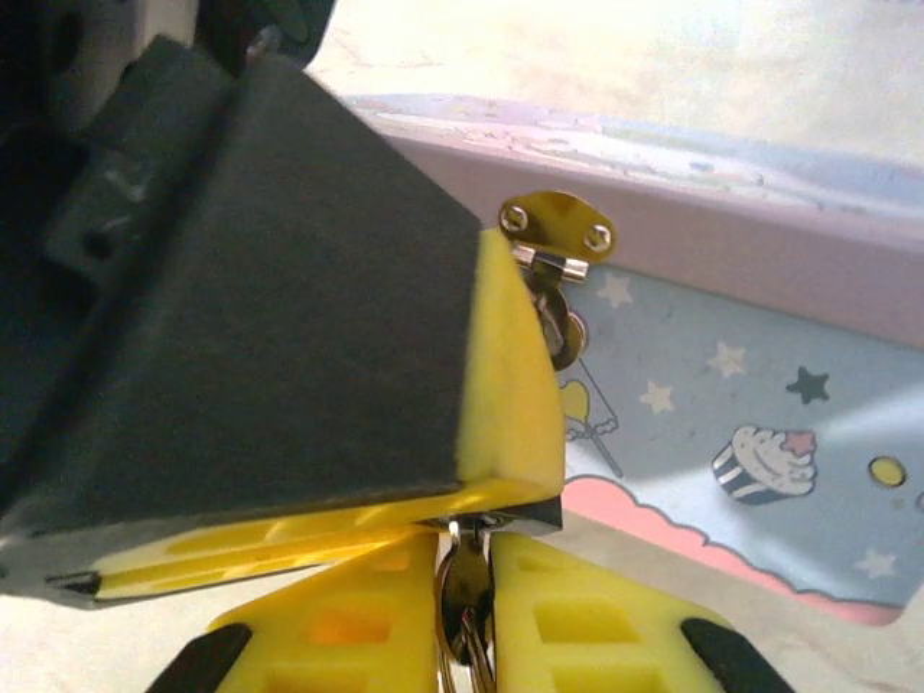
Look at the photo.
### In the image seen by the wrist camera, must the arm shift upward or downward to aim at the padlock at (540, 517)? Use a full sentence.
For pointing at the padlock at (540, 517), the required shift in the wrist image is up.

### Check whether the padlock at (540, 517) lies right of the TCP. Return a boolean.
True

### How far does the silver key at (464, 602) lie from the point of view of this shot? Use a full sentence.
The camera is separated from the silver key at (464, 602) by 7.9 centimetres.

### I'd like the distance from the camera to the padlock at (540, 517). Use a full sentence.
The range from the camera to the padlock at (540, 517) is 8.4 centimetres.

